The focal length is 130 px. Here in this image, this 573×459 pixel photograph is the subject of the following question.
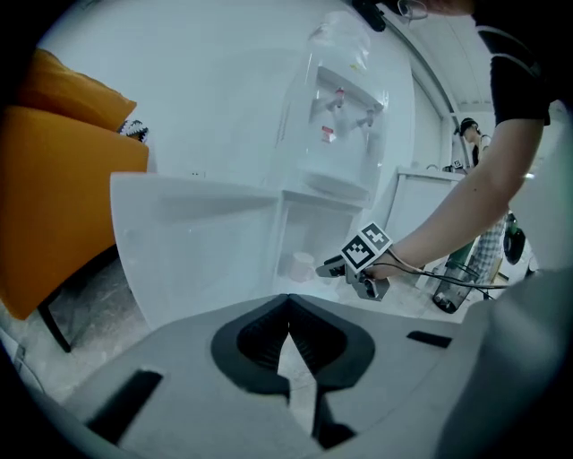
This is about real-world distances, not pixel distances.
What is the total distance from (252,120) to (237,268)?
0.644 m

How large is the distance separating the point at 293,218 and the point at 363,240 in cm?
18.9

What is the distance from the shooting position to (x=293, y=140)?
270 mm

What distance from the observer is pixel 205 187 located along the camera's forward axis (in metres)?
0.133

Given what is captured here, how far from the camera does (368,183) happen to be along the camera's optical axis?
0.363 metres

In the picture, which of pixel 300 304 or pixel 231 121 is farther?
pixel 231 121

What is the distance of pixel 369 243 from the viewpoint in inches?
9.36

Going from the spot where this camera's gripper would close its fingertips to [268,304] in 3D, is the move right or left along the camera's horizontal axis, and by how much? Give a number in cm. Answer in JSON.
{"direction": "left", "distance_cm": 2.2}

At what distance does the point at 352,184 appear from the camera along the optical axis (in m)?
0.303

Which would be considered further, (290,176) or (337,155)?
(337,155)

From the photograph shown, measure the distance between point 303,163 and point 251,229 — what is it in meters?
0.186

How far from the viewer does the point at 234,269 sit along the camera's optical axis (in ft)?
0.752

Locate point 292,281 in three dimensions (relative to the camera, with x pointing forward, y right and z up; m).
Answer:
(0.472, 0.018, -0.188)

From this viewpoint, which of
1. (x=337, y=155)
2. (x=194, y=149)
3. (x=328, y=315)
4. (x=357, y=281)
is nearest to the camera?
(x=328, y=315)

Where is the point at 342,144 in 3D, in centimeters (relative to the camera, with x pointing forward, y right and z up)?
(32.4, 15.3, 23.4)

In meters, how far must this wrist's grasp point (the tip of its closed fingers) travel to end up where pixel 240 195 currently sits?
0.152

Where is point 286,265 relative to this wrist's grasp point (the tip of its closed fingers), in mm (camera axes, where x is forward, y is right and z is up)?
(333, -12, -69)

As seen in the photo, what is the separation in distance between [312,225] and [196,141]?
0.624 meters

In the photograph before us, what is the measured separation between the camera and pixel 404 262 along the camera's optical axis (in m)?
0.220

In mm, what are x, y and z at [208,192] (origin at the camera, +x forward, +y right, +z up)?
(137, -89, 42)

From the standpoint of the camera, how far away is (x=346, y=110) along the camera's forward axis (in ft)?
0.960

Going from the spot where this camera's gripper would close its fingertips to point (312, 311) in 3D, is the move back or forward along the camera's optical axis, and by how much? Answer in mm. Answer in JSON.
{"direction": "back", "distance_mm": 32}

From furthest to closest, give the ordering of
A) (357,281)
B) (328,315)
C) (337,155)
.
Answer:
(337,155) > (357,281) > (328,315)

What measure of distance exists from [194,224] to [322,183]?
0.266 m

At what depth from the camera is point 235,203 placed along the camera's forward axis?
0.611 ft

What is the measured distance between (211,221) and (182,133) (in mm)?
642

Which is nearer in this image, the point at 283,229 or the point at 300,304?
the point at 300,304
